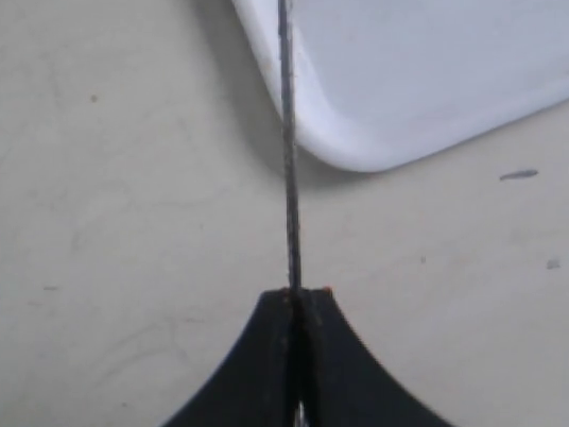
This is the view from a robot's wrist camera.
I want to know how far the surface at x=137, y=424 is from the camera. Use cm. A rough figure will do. 17 cm
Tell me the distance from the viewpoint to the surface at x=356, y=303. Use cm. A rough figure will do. 18 cm
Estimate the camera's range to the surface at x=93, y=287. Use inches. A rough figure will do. 7 in
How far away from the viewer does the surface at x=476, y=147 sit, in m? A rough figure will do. 0.18 m
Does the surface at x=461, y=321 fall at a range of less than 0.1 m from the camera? no
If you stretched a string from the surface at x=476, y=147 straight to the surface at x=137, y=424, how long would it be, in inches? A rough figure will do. 6 in
